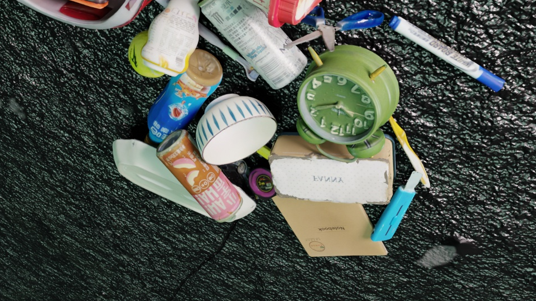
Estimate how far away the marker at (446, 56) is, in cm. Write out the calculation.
Opposite edges: (391, 20), (503, 87)
Real span parallel to the image plane: about 14.7 cm
Span in pixels = sqrt((503 - 391)^2 + (87 - 20)^2) = 131 px
Focal length: about 510 px
Depth = focal length * real span / span in pixels = 510 * 14.7 / 131 = 57.2 cm
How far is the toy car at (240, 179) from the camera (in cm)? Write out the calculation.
Opposite edges: (229, 163), (257, 198)
Real span parallel to the image plane: about 7.4 cm
Span in pixels = sqrt((257 - 229)^2 + (198 - 163)^2) = 45 px
Depth = focal length * real span / span in pixels = 510 * 7.4 / 45 = 83.9 cm
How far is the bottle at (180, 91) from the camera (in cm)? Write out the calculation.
Opposite edges: (214, 56), (147, 142)
Real span parallel to the image plane: about 16.4 cm
Span in pixels = sqrt((214 - 147)^2 + (142 - 56)^2) = 109 px
Depth = focal length * real span / span in pixels = 510 * 16.4 / 109 = 76.7 cm
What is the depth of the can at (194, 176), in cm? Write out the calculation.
Opposite edges: (165, 138), (235, 217)
Real span parallel to the image plane: about 15.7 cm
Span in pixels = sqrt((235 - 165)^2 + (217 - 138)^2) = 106 px
Depth = focal length * real span / span in pixels = 510 * 15.7 / 106 = 75.5 cm
